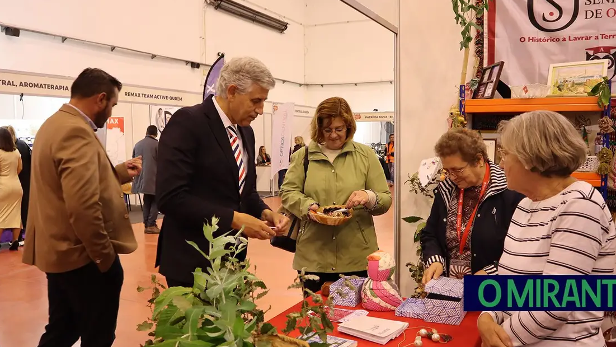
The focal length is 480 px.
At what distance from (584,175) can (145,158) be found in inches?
256

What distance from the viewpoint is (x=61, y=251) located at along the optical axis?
2.16 metres

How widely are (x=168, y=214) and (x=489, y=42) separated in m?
2.34

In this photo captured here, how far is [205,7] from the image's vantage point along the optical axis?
10870 millimetres

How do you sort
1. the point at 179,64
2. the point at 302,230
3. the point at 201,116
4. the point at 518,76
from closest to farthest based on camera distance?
the point at 201,116 < the point at 302,230 < the point at 518,76 < the point at 179,64

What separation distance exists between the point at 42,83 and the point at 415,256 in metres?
5.66

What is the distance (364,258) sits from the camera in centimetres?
256

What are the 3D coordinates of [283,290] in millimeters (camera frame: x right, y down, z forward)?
(-241, 1144, 4718)

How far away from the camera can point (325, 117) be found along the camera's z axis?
8.25 feet

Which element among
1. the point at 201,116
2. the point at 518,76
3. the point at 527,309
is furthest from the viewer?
the point at 518,76

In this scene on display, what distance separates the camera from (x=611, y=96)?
263 centimetres

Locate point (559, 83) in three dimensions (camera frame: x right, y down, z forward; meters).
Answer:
(1.51, -0.54, 2.83)

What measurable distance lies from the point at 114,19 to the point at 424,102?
743 centimetres

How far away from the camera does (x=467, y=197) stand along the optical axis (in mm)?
2131

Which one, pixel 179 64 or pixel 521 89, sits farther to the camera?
pixel 179 64

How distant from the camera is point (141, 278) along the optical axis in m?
5.04

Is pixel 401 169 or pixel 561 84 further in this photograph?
pixel 401 169

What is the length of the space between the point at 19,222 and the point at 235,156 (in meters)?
5.47

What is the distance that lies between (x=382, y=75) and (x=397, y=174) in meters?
11.2

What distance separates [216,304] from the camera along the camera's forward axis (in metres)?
0.88

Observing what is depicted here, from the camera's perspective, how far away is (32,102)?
7.23 m

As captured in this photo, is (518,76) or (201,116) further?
(518,76)

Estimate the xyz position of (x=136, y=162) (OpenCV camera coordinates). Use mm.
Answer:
(-975, -63, 2743)
